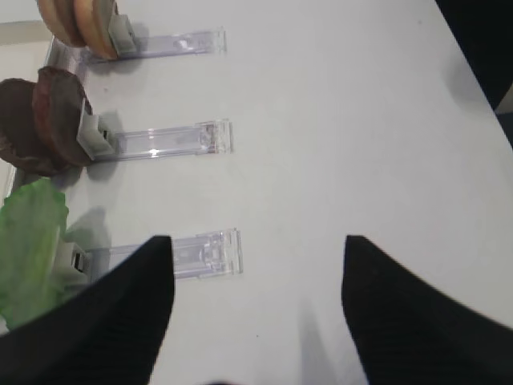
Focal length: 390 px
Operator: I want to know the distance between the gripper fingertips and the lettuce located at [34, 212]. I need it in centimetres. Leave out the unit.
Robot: 23.3
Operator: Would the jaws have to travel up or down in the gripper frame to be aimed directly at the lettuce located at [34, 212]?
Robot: down
